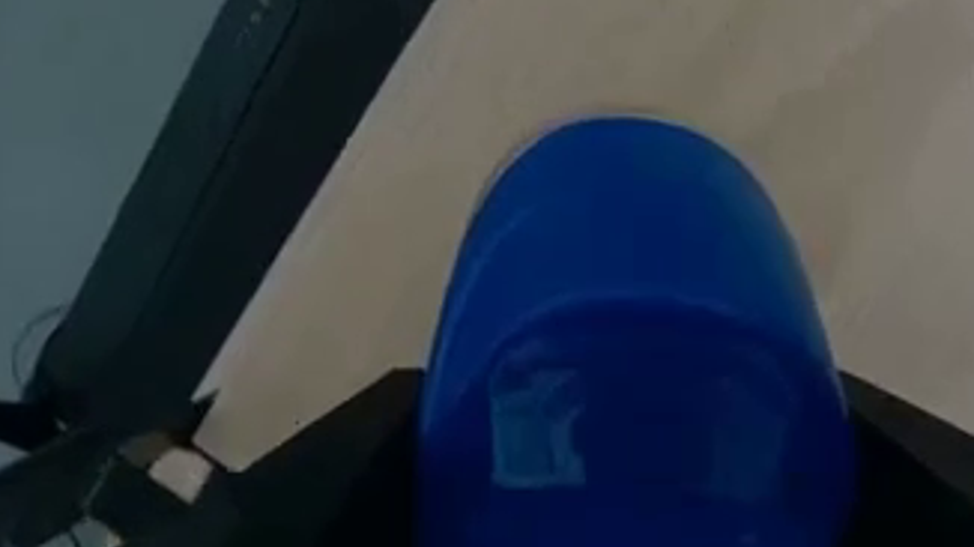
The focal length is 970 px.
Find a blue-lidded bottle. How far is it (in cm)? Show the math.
Position in the image: (634, 428)
Opposite edges: (419, 446), (852, 446)
Size in the image = 852 − 419 = 433 px
Actual size ≈ 3.8 cm
Depth = focal length × actual size / size in the image = 970 × 3.8 / 433 = 8.5 cm
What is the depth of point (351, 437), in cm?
8.5
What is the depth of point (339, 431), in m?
0.086
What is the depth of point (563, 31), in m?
0.165
